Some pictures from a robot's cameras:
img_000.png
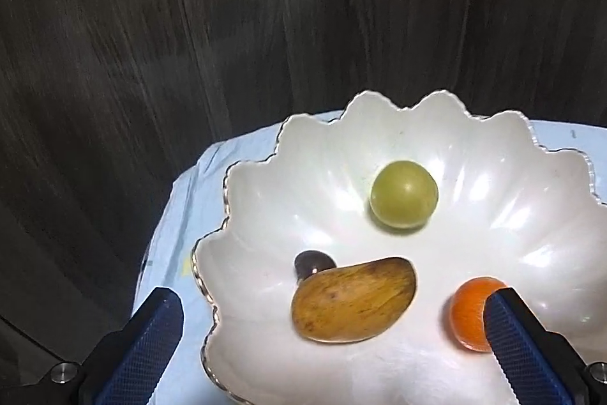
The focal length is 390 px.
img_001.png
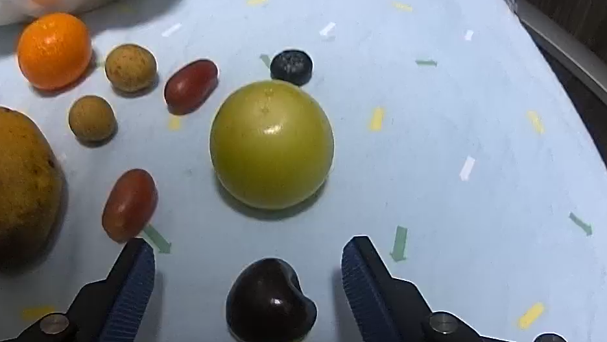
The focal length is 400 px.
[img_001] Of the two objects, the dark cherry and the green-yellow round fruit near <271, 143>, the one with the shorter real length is the dark cherry.
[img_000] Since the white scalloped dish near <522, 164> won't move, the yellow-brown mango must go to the right in the image to meet it.
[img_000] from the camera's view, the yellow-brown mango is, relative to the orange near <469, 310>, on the left.
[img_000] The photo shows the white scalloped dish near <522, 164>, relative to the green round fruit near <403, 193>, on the right.
